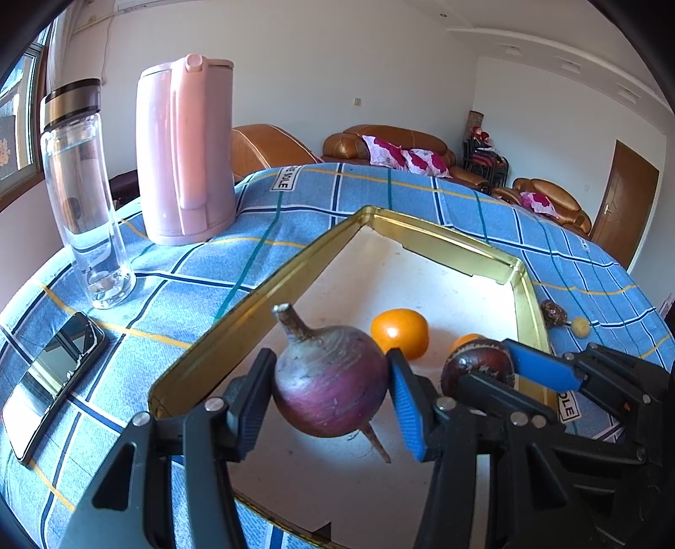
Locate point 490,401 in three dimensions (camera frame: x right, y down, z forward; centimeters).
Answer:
(7.3, 5.2, 9.3)

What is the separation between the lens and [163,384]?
0.095 m

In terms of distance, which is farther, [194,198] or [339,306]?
[194,198]

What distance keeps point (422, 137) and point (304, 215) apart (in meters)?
3.185

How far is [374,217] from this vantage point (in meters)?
0.286

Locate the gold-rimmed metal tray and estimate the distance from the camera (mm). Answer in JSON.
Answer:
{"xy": [270, 279], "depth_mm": 159}

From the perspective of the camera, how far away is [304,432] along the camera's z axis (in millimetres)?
91

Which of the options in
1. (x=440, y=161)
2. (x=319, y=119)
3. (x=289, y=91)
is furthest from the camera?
(x=440, y=161)

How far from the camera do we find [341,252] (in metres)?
0.260

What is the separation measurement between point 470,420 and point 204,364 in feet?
0.404

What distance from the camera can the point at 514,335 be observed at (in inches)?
7.60

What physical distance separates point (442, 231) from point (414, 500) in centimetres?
25.1

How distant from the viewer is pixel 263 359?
0.101m

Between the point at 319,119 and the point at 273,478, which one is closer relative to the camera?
the point at 273,478

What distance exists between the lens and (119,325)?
0.168 metres

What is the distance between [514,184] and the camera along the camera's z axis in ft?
9.201

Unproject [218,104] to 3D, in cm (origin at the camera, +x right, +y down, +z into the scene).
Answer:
(-12.5, -20.6, 21.4)

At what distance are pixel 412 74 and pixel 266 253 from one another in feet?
11.582
